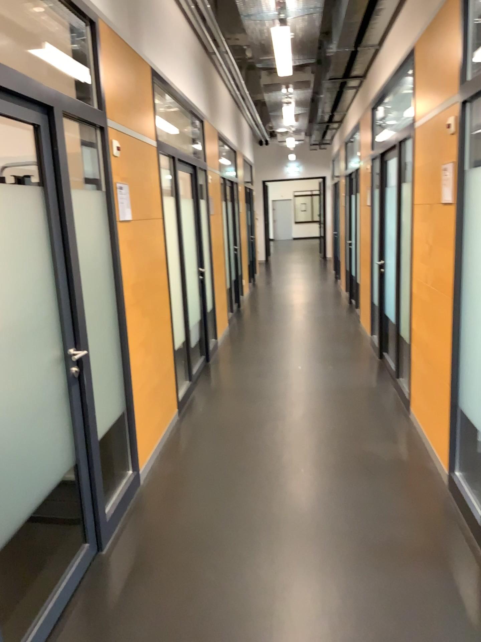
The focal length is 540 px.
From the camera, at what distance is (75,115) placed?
232 cm

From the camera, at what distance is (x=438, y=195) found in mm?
2865

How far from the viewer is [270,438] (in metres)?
3.80

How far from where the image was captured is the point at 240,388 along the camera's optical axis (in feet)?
16.2

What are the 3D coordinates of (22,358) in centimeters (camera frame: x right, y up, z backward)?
(-81, -17, -201)

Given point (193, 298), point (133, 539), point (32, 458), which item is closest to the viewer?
point (32, 458)

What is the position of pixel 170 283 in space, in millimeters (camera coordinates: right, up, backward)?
(-554, 245, -4305)

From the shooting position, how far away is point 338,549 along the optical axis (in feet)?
8.37

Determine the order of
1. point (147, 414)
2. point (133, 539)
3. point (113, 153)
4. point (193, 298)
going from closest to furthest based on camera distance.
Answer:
point (133, 539) → point (113, 153) → point (147, 414) → point (193, 298)

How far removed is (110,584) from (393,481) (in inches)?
65.9

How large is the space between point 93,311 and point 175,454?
140 centimetres

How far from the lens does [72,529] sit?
280 centimetres

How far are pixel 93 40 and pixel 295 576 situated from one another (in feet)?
9.20

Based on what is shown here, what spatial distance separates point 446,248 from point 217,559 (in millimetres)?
1976

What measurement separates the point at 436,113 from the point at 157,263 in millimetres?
1850

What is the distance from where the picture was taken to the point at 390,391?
466 cm

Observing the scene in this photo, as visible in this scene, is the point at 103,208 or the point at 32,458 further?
the point at 103,208

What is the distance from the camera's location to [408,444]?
360cm

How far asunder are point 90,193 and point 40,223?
2.23ft

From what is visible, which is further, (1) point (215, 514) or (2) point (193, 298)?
(2) point (193, 298)

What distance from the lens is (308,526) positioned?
8.99 feet

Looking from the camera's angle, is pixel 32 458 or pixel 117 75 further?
pixel 117 75

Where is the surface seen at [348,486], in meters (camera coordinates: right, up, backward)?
(0.63, -1.00, -3.10)
